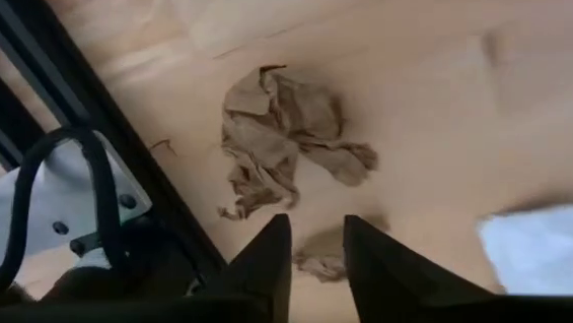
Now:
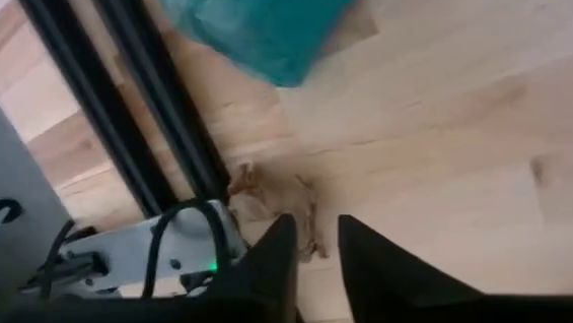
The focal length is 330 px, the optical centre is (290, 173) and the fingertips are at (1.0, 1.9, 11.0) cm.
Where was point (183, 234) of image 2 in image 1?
[64, 181]
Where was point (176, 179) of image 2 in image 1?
[43, 114]
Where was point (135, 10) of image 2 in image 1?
out of view
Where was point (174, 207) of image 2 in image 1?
[39, 143]
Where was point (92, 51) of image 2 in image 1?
out of view
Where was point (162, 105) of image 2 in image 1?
out of view
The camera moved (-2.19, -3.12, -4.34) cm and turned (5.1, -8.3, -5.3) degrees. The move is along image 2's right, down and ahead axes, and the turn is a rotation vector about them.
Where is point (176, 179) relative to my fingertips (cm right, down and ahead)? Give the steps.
Same point in image 1: (43, 114)
Lens distortion: small
With the camera's turn undone = (43, 114) rotated by (-5.1, 8.3, 5.3) degrees = (118, 130)
Disparity in x = 118 - 176 = -58 px
Pixels from centre = 118 - 290 = -172 px
Depth = (focal length * move right - pixels from centre * move ahead) / disparity = (330 * (-2.19) - (-172) * (-4.34)) / (-58) = (-722.7 - 746.48) / (-58) = -1469.18 / (-58) = 25.3 cm
Right of the camera = (x - centre x) * depth / focal length = (176 - 290) * 25.3 / 330 = -8.7 cm
Down from the camera = (y - centre y) * depth / focal length = (179 - 173) * 25.3 / 330 = 0.5 cm
Offset = (right, down, depth) - fingertips = (-8.7, 0.5, 25.3) - (1.0, 1.9, 11.0) = (-9.7, -1.4, 14.3) cm
Is that point where the fingertips would close? no
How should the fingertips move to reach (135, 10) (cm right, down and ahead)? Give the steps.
Same point in image 1: out of view, so can't triangulate
Estimated depth ≈ 19.9 cm
Right of the camera ≈ -9.5 cm
Down from the camera ≈ -9.9 cm
Offset = (right, down, depth) - fingertips = (-9.5, -9.9, 19.9) - (1.0, 1.9, 11.0) = (-10.5, -11.8, 8.9) cm
Is that point where the fingertips would close? no
